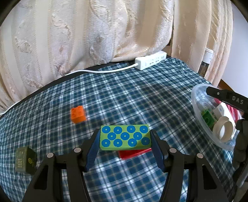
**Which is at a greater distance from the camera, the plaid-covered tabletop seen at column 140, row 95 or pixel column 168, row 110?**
The plaid-covered tabletop seen at column 140, row 95.

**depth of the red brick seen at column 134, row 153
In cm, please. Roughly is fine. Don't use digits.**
Thirteen centimetres.

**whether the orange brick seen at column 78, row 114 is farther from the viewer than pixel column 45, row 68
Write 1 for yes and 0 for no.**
0

